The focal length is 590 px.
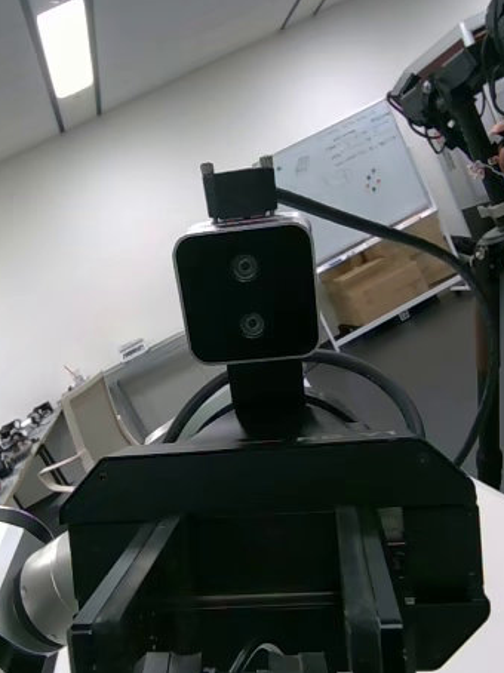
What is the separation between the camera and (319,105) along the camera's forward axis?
4.989 meters

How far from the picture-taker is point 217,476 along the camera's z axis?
0.528ft

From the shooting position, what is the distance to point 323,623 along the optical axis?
0.502 feet

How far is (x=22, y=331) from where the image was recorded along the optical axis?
4.689m

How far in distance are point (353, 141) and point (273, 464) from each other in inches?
174.47

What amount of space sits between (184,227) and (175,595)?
15.829ft

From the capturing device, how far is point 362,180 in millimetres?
4325

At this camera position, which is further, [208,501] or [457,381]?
[457,381]

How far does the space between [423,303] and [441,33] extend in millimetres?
2243

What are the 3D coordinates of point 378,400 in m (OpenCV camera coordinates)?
(0.737, 0.380, 3.389)

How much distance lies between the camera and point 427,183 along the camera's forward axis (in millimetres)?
4670

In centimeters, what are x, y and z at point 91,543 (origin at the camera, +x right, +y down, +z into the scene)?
(-4.7, 6.0, 16.4)

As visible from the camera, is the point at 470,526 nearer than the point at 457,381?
Yes

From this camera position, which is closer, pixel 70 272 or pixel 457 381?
pixel 457 381

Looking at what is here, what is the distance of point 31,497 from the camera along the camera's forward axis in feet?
14.694

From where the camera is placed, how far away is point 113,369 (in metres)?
4.739

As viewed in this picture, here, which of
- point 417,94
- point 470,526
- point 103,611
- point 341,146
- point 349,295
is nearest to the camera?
point 103,611

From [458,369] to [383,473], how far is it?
10.868ft

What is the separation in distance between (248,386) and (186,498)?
0.062 m

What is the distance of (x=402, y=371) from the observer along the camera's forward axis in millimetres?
3698

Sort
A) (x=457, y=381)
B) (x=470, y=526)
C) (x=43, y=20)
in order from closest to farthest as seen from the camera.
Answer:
(x=470, y=526) → (x=457, y=381) → (x=43, y=20)

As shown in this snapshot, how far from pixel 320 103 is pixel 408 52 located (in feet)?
2.730

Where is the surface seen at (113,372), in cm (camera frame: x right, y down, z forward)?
(-113.9, 30.3, 476.8)
